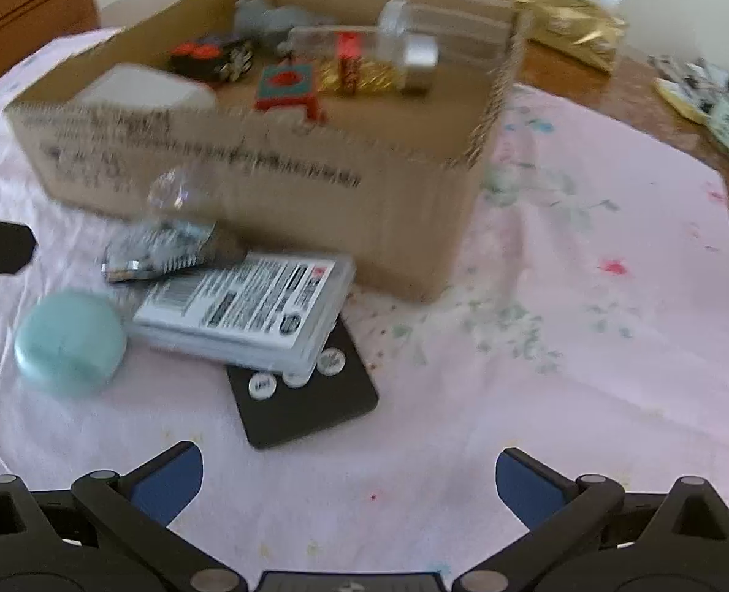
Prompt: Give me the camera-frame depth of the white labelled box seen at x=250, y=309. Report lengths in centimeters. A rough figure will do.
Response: 17

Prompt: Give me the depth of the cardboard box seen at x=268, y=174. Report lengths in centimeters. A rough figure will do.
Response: 16

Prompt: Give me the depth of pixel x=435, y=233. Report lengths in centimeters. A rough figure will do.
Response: 16

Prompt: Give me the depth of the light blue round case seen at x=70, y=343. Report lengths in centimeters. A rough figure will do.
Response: 16

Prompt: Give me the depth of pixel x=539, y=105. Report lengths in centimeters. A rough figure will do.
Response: 32

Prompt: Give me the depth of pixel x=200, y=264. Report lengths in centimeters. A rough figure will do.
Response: 19

